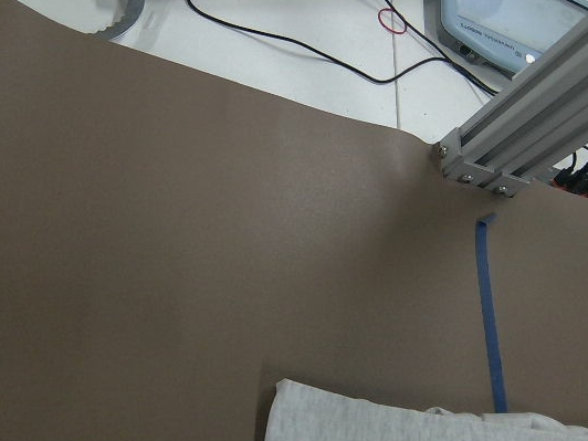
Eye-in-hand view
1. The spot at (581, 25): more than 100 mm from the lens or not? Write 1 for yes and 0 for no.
1
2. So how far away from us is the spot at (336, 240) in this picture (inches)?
12.9 in
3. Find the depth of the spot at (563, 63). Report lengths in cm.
30.1 cm
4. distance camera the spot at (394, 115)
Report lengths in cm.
56.2 cm
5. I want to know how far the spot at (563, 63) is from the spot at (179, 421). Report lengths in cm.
28.7 cm
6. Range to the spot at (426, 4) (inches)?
26.9 in
